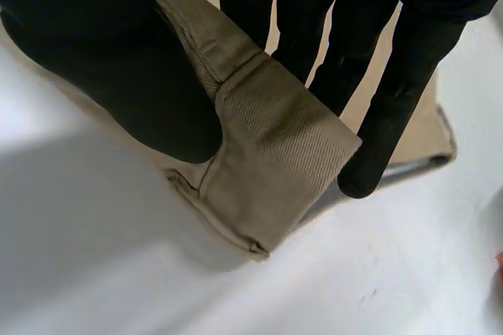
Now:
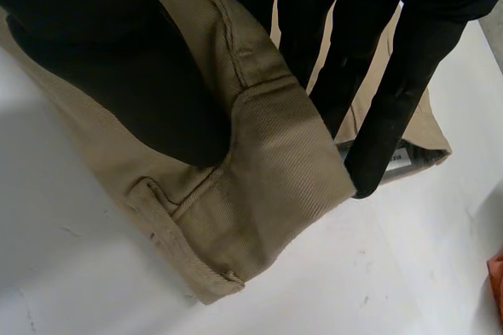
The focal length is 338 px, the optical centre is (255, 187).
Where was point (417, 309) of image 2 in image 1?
[425, 300]
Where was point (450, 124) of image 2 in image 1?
[459, 123]
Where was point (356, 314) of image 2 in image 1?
[366, 304]
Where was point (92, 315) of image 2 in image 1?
[141, 305]
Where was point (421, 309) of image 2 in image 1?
[429, 300]
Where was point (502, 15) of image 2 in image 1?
out of view
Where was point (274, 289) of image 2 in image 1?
[290, 282]
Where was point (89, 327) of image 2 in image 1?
[139, 314]
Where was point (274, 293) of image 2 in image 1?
[290, 286]
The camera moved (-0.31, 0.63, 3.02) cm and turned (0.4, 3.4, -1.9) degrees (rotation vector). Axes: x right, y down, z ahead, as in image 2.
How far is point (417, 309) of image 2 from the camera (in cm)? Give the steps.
Match in image 1: (425, 300)
Lens distortion: small
Without the rotation = (425, 300) rotated by (-0.4, -3.4, 1.9) degrees = (397, 305)
Shift in x = 397 - 417 = -20 px
Pixels from centre = 397 - 255 = 142 px
Depth = (focal length * move right - pixels from centre * move ahead) / shift = (338 * (-0.31) - 142 * 3.02) / (-20) = (-104.78 - 428.84) / (-20) = -533.62 / (-20) = 26.7 cm
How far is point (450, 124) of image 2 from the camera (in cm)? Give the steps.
Match in image 1: (459, 123)
Lens distortion: small
Without the rotation = (459, 123) rotated by (-0.4, -3.4, 1.9) degrees = (434, 134)
Shift in x = 434 - 450 = -16 px
Pixels from centre = 434 - 255 = 179 px
Depth = (focal length * move right - pixels from centre * move ahead) / shift = (338 * (-0.31) - 179 * 3.02) / (-16) = (-104.78 - 540.58) / (-16) = -645.36 / (-16) = 40.3 cm
